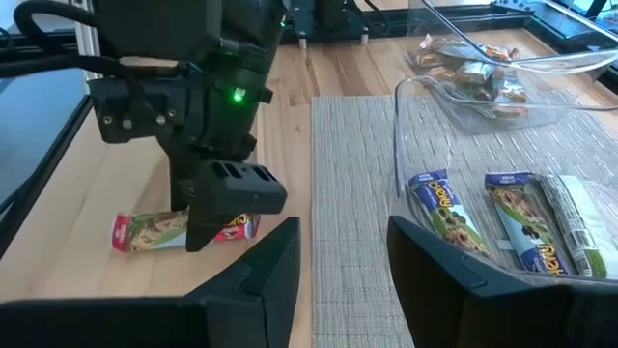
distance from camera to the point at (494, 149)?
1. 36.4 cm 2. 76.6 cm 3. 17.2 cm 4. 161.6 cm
1. 36.4 cm
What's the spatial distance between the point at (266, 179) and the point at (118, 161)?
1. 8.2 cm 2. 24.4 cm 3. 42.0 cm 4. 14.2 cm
2. 24.4 cm
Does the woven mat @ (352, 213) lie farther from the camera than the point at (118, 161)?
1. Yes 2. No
2. No
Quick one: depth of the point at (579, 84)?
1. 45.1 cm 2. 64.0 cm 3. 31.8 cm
1. 45.1 cm
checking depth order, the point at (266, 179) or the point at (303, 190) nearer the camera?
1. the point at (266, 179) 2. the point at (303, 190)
1. the point at (266, 179)
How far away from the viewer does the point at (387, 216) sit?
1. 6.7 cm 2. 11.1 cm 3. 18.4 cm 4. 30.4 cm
4. 30.4 cm
